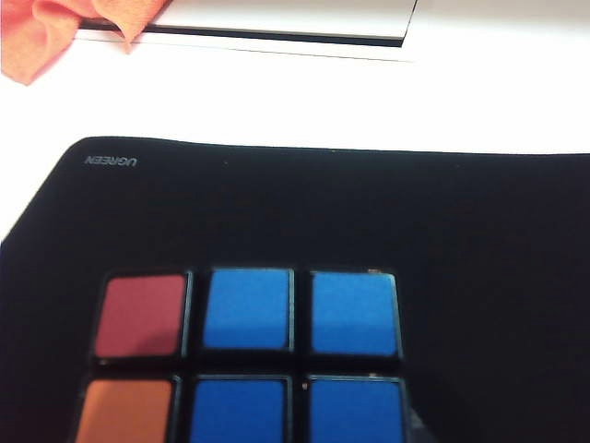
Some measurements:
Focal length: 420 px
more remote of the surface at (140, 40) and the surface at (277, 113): the surface at (140, 40)
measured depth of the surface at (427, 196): 21.9 centimetres
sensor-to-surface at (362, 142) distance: 25.2 centimetres
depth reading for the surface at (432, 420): 15.7 centimetres
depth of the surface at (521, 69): 27.1 centimetres
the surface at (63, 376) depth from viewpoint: 18.9 centimetres
